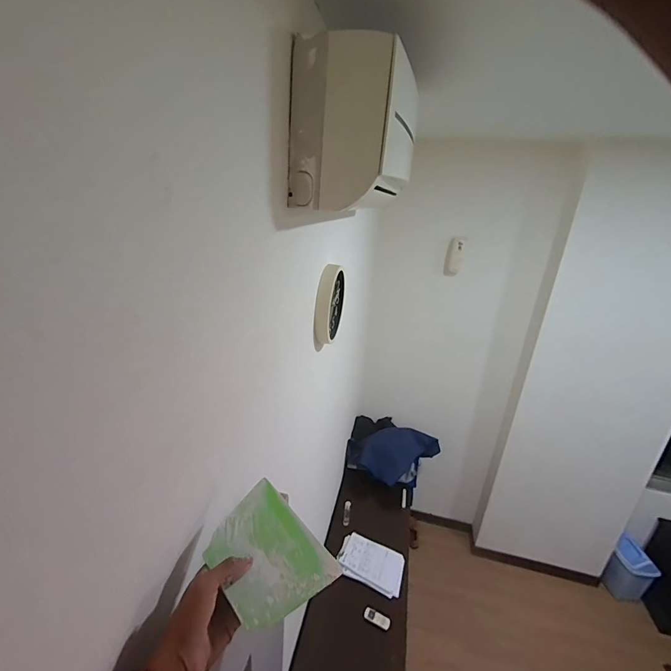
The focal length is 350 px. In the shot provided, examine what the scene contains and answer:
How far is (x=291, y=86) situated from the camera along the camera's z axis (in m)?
0.594

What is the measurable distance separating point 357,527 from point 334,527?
21.8cm

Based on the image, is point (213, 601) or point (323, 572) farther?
point (323, 572)

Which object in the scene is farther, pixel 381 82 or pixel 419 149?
pixel 419 149

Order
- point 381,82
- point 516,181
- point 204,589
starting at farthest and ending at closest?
point 516,181
point 381,82
point 204,589

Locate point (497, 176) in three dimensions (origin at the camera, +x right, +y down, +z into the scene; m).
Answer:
(0.905, -0.897, 1.980)

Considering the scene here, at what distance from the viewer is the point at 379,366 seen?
9.308 ft

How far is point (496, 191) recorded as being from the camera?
6.619ft

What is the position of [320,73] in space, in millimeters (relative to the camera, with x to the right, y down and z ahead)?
(-26, -441, 581)

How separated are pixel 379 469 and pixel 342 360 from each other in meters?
0.835

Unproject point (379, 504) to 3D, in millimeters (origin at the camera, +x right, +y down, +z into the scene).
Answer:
(273, 1063, 2258)

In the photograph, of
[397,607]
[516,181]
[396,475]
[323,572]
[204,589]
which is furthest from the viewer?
[396,475]

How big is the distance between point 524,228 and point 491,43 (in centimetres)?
92.5

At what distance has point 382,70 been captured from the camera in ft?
1.831

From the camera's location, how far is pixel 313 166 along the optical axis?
63.6 centimetres

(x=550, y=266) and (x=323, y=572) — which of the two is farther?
(x=550, y=266)

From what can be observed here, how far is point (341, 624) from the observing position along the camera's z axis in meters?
1.599

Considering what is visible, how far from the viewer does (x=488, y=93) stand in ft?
5.629

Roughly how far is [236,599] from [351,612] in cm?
155.2

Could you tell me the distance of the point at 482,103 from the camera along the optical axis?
1.774 metres

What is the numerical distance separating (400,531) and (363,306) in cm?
147.3

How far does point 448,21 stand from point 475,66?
0.225 meters

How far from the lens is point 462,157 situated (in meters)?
1.990
